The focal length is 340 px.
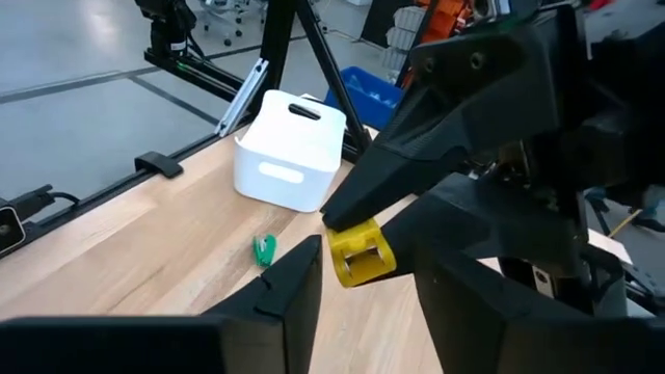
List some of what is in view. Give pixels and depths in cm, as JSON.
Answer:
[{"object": "stapler", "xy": [361, 252], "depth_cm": 10.2}]

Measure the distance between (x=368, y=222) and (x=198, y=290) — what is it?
28.7cm

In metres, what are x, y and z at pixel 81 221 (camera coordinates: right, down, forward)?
(-0.269, 0.035, 0.356)

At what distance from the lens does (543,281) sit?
0.149m

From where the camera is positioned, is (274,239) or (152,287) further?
(274,239)

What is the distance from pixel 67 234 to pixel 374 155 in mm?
368

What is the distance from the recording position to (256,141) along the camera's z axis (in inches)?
17.43

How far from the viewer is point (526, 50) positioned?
0.285ft

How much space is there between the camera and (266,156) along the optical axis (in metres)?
0.412

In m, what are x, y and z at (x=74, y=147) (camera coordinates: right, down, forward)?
(-1.230, -0.201, 1.580)

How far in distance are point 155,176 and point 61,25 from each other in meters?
2.998

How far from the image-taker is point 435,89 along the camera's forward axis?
4.85 inches

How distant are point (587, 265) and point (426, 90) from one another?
96 mm

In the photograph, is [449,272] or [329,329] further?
[329,329]

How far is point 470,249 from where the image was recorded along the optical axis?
117mm

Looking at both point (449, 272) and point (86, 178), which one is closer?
point (449, 272)

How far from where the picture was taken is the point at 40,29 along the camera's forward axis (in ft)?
7.712

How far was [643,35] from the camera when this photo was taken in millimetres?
98
